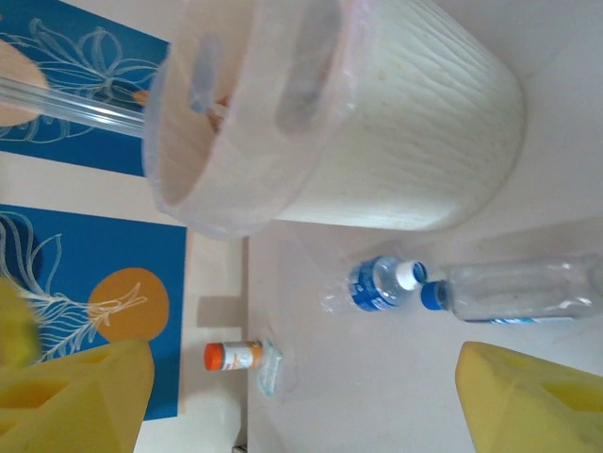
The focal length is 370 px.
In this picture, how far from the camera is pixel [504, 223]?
Roughly 36.9 centimetres from the viewpoint.
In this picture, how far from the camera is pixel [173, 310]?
Roughly 82.1 centimetres from the viewpoint.
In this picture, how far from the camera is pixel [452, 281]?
Roughly 35.2 centimetres from the viewpoint.
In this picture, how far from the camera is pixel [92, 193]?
Roughly 79.2 centimetres from the viewpoint.
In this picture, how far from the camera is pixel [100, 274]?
Roughly 76.0 centimetres from the viewpoint.
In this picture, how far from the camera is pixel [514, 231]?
Roughly 35.9 centimetres from the viewpoint.
